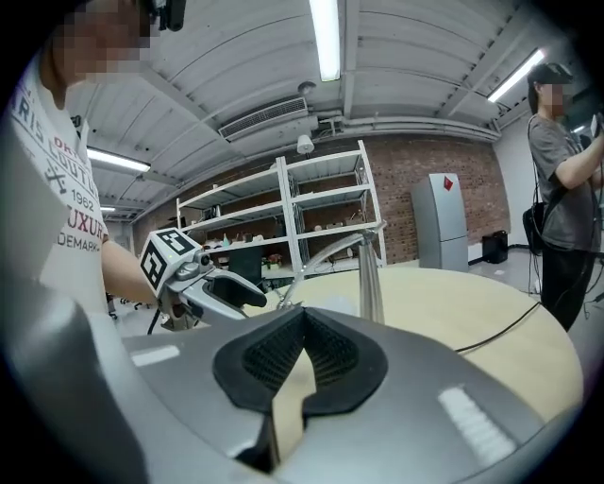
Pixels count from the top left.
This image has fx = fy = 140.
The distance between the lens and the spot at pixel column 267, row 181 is 6.1 feet.
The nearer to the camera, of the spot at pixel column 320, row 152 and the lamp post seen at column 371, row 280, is the lamp post seen at column 371, row 280.
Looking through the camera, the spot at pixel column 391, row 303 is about 1.3 feet away.
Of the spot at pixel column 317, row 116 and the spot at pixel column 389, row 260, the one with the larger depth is the spot at pixel column 389, row 260.
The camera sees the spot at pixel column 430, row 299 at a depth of 1.2 feet.
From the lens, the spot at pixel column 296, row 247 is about 5.1 feet away.
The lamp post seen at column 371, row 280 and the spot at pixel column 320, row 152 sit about 7.9 feet from each other.
